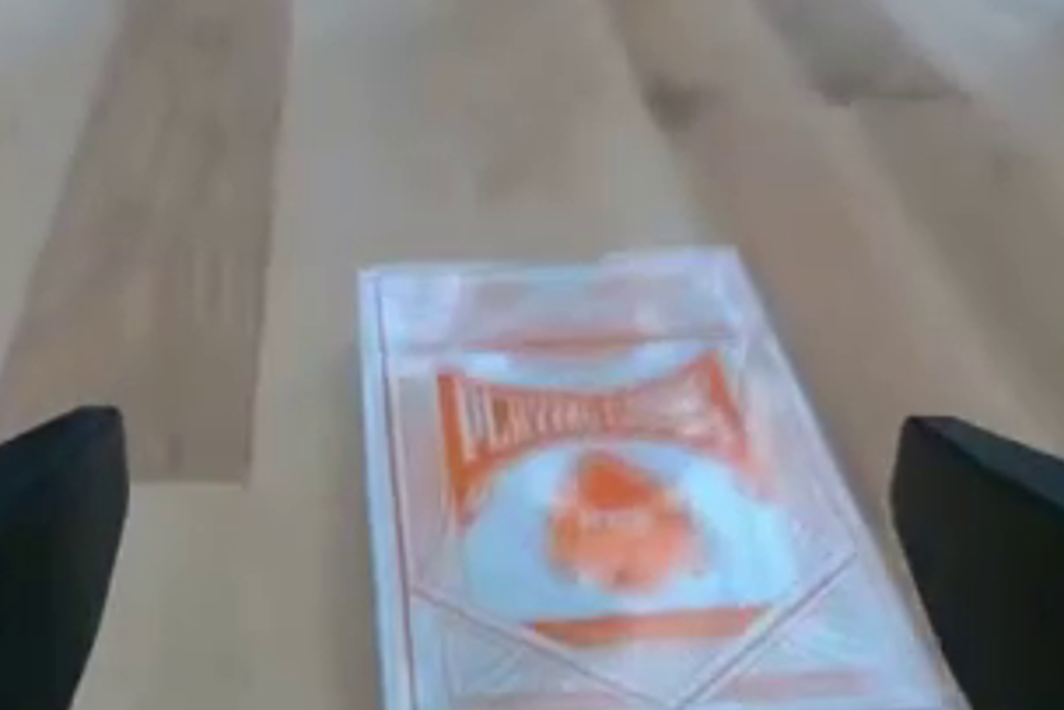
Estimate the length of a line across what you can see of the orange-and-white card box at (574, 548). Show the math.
Real size ~ 6.5 cm
Edges: (375, 561), (864, 530)
Size in pixels = sqrt((864 - 375)**2 + (561 - 530)**2) = 490 px
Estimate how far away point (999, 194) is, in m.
0.25
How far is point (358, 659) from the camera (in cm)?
15.7
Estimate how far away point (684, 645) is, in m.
0.14
